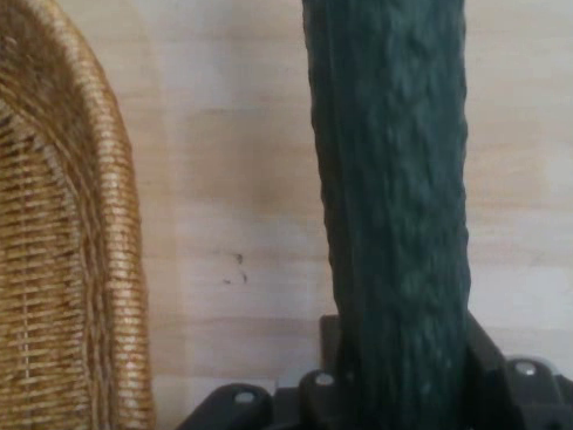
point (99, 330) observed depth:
28.0 cm.
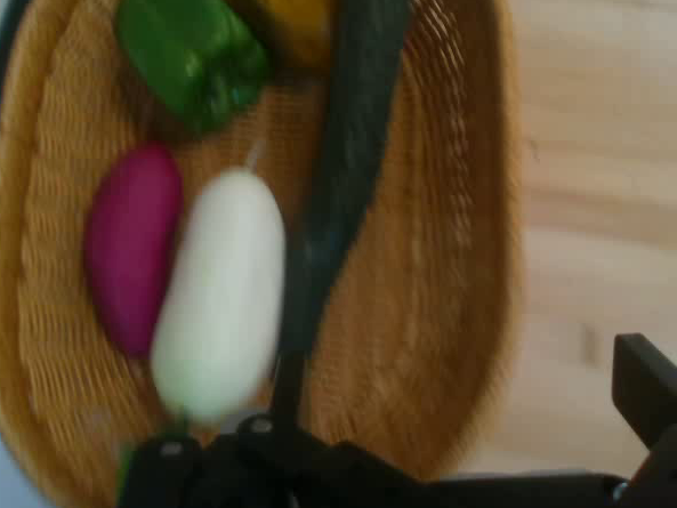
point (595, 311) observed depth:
37.3 cm.
